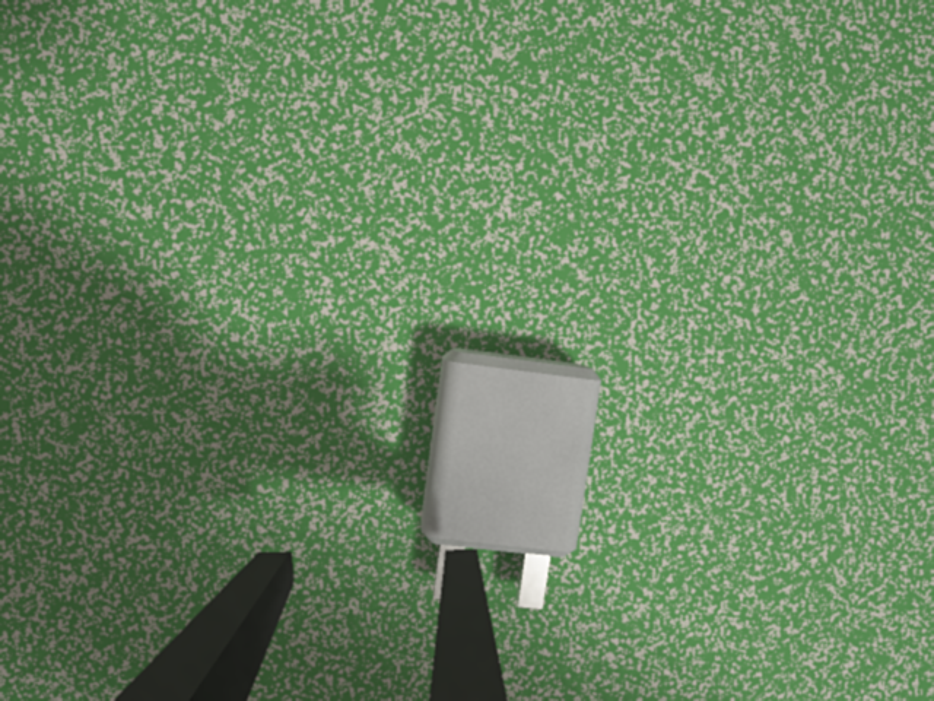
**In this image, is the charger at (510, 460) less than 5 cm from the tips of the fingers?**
yes

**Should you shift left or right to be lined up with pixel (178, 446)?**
left

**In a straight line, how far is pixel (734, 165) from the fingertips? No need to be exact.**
14 cm

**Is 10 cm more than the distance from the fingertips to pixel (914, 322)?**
no

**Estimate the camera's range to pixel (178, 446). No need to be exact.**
16 cm

